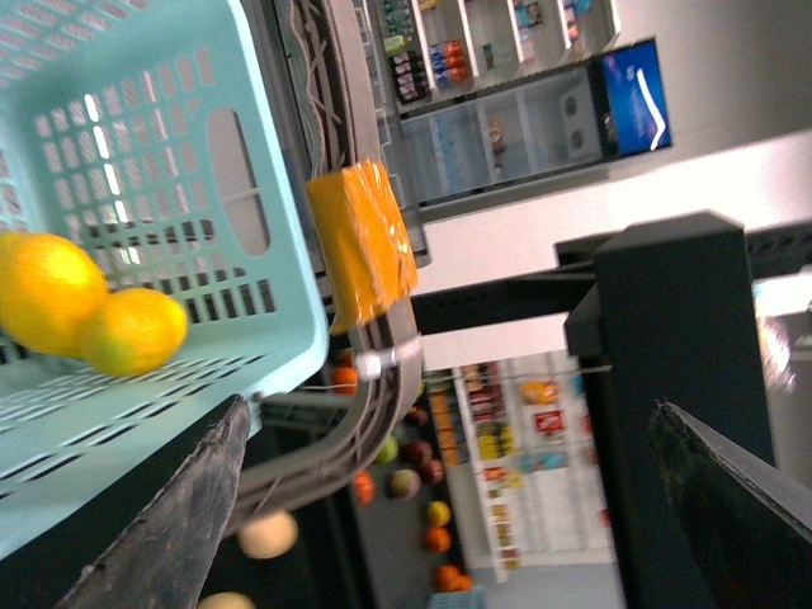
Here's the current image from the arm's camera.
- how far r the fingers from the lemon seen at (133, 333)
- It's 11.1 in.
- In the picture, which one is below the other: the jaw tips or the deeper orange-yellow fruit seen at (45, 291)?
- In the picture, the jaw tips are below the deeper orange-yellow fruit seen at (45, 291).
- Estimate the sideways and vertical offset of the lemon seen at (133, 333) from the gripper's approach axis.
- The alignment correction needed for the lemon seen at (133, 333) in the gripper's own frame is 7.1 in to the left and 4.0 in down.
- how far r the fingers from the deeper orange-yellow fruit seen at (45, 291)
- It's 12.2 in.
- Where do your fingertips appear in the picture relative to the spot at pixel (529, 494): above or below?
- The fingertips appear above the spot at pixel (529, 494) in the picture.
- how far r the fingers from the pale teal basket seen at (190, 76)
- It's 13.8 in.
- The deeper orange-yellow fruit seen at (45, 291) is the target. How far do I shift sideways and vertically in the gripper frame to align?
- Move the gripper 9.1 in to the left and 2.9 in down.
